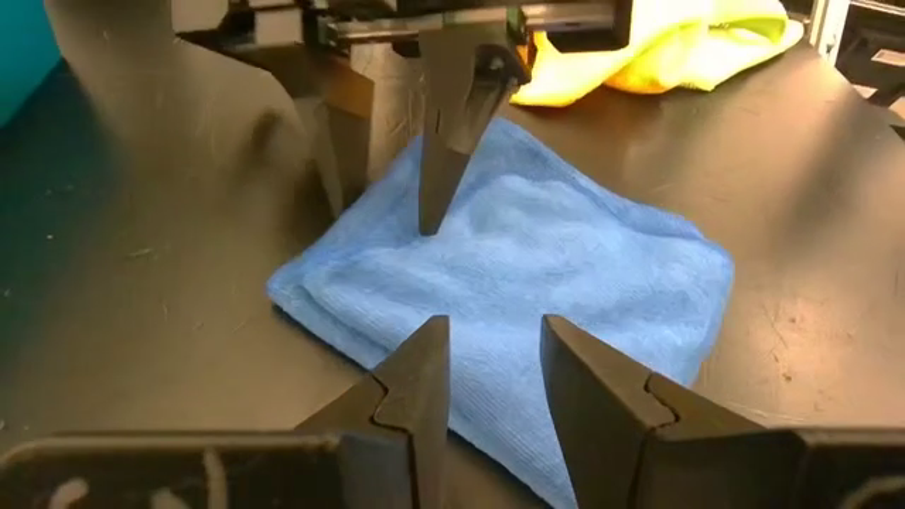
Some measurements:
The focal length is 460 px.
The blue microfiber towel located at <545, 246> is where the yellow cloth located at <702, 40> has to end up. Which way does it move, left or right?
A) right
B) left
B
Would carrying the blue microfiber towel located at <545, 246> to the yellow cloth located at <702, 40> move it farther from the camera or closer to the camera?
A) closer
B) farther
B
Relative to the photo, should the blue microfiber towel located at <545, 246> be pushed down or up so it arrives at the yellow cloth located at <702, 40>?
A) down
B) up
B
